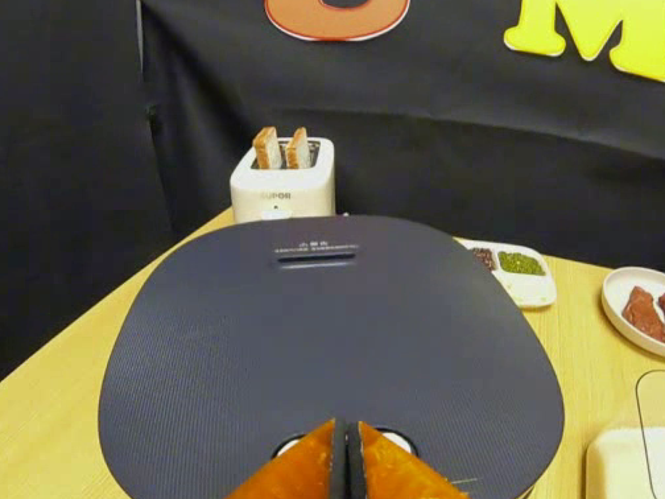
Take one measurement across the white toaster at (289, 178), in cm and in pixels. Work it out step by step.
Actual size ≈ 11.8 cm
Opposite edges: (230, 184), (334, 175)
Apparent size = sqrt((334 - 230)^2 + (184 - 175)^2) = 104 px
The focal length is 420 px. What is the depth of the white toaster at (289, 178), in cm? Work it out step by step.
Distance from the camera = focal length * actual size / apparent size = 420 * 11.8 / 104 = 47.7 cm
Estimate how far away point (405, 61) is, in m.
0.614
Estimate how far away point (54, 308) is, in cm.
70.5
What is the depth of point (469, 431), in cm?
14.2
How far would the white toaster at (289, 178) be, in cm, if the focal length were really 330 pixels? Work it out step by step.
Distance from the camera = focal length * actual size / apparent size = 330 * 11.8 / 104 = 37.4 cm
